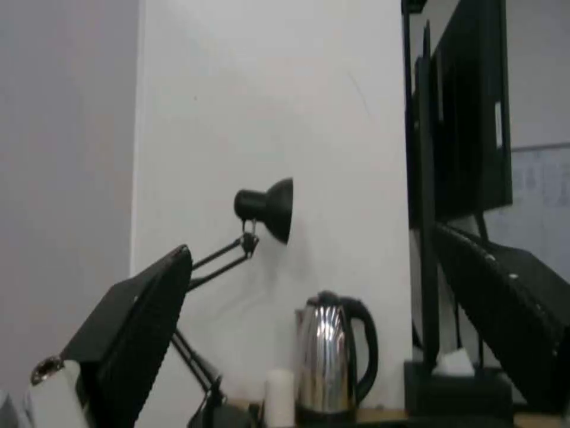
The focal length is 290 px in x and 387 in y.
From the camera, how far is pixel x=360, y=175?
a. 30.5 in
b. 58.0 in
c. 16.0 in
a
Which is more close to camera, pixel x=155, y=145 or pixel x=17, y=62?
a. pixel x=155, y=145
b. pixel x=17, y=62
b
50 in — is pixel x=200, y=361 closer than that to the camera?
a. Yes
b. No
a
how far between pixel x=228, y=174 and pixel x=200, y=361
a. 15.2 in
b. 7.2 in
a
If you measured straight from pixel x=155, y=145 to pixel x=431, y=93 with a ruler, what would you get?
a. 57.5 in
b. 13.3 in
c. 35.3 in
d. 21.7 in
c
